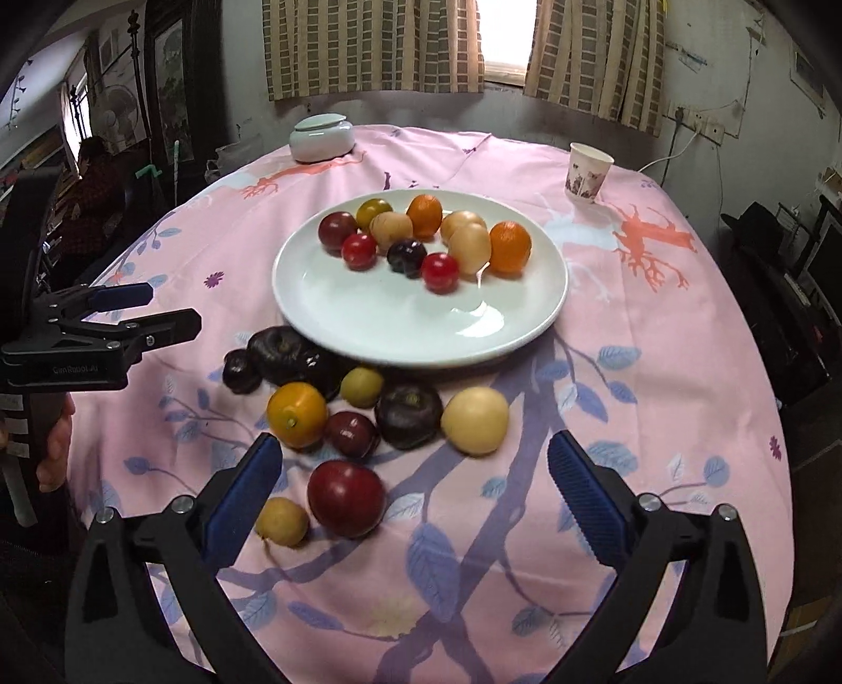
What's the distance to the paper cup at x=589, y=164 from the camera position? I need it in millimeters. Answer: Around 368 mm.
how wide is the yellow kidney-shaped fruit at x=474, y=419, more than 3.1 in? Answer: no
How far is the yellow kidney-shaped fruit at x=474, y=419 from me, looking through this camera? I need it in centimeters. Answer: Its depth is about 17.0 cm.
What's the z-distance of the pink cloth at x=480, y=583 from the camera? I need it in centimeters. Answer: 13.1 cm.
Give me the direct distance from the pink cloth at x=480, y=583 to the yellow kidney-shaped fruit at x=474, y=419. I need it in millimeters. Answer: Around 92 mm, point to point.
